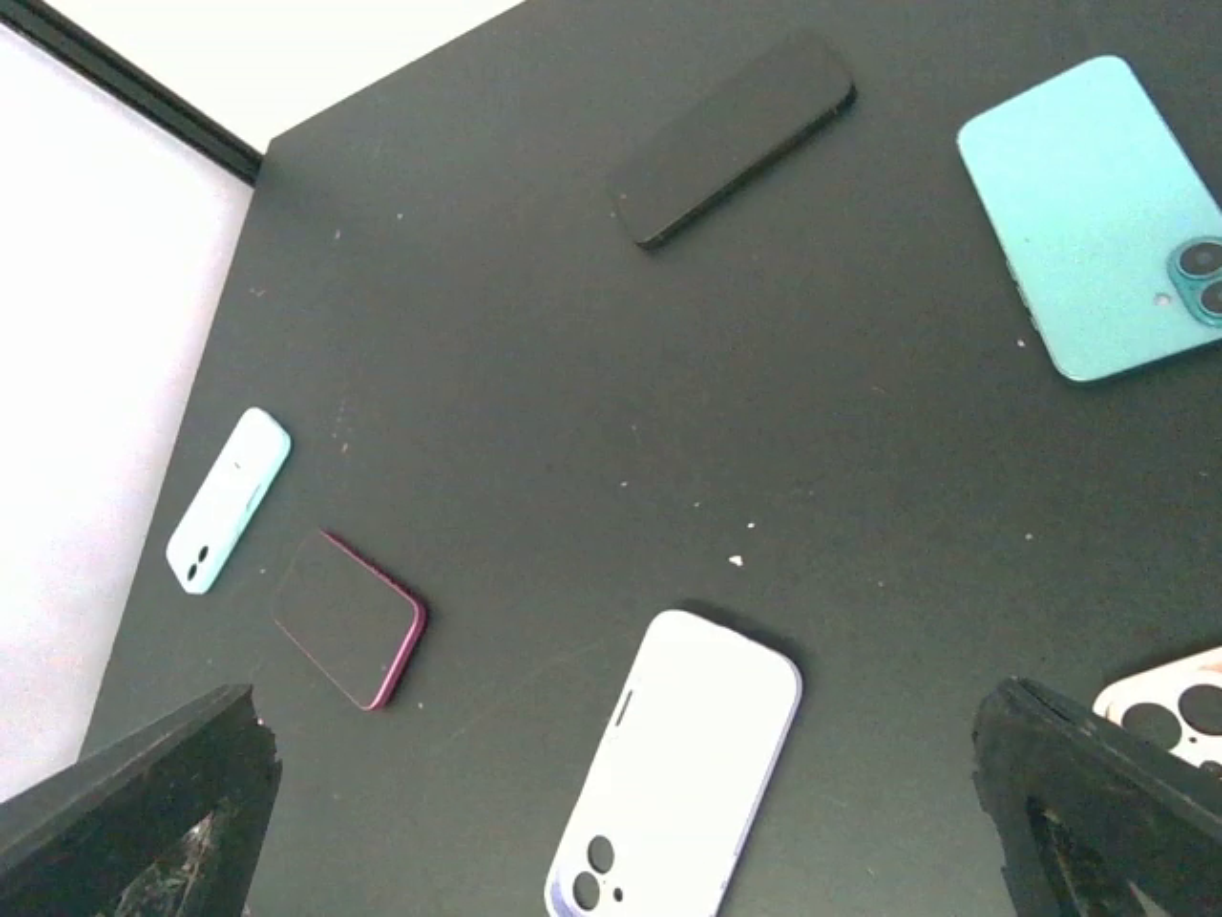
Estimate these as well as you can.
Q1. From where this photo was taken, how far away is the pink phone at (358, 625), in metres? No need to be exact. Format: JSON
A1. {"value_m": 0.47}

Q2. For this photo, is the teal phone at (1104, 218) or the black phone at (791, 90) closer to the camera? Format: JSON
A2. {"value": "teal phone"}

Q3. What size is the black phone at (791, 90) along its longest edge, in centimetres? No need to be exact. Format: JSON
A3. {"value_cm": 15}

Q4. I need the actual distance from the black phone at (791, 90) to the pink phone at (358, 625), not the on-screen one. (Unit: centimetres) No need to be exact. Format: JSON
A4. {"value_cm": 41}

